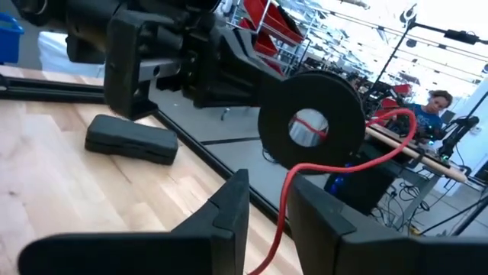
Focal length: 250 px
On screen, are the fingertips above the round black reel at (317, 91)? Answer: No.
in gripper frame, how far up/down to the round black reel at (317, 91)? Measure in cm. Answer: It's 3.1 centimeters up.
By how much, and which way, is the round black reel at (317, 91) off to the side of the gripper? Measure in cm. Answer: About 3.2 centimeters to the right, I think.
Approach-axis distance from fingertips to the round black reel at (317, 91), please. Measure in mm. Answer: Roughly 52 millimeters.
